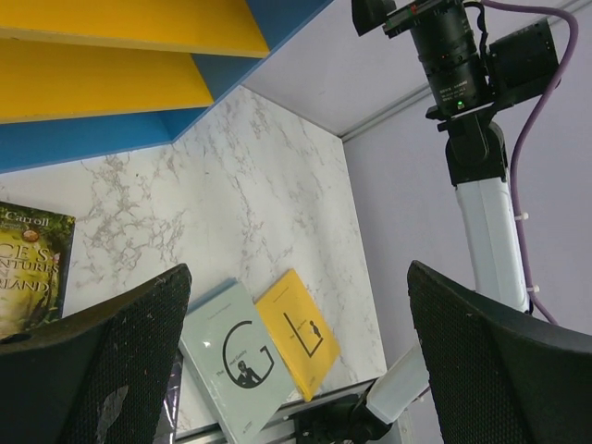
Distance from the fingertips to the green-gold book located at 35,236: 43.0 centimetres.
